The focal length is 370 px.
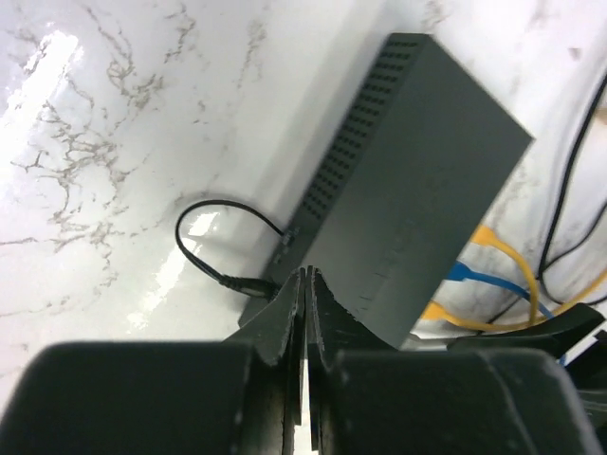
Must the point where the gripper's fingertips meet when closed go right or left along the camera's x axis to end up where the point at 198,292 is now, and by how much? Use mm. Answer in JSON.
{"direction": "left", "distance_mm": 53}

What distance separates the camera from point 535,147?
242 mm

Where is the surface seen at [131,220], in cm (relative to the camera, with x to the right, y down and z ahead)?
(-7.4, -0.4, 15.5)

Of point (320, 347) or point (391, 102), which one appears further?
point (391, 102)

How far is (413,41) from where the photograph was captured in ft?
0.494

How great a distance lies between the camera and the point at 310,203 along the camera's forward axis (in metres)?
0.174

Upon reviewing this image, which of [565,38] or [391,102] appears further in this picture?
[565,38]

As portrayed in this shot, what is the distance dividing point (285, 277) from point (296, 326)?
0.286 feet

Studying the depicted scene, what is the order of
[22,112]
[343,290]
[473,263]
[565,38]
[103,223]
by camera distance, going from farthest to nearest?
[473,263] > [565,38] > [343,290] > [103,223] > [22,112]

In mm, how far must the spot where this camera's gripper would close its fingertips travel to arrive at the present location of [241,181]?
53

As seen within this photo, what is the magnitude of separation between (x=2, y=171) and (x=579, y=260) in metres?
0.414

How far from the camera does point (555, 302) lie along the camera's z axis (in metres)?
0.351

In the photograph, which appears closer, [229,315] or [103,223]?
[103,223]

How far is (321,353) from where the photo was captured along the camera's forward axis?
7.0 cm

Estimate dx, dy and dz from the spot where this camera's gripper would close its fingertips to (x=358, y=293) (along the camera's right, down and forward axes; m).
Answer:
(0.027, 0.014, 0.042)

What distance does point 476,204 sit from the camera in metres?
0.201

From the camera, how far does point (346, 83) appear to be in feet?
0.549

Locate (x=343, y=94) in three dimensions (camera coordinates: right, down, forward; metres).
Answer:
(0.016, -0.062, 0.169)

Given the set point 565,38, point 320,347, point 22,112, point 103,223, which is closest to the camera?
point 320,347

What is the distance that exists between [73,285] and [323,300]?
0.379 ft

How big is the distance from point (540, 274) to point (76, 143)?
0.340 metres

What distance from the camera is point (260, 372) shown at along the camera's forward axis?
42 mm

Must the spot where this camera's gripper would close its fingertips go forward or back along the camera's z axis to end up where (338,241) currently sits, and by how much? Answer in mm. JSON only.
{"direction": "forward", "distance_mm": 21}

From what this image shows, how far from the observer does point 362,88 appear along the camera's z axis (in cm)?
16.8

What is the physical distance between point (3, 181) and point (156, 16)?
0.261 feet

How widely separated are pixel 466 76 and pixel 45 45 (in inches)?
6.25

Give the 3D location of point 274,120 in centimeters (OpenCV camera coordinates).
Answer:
(-1.5, -4.7, 16.1)
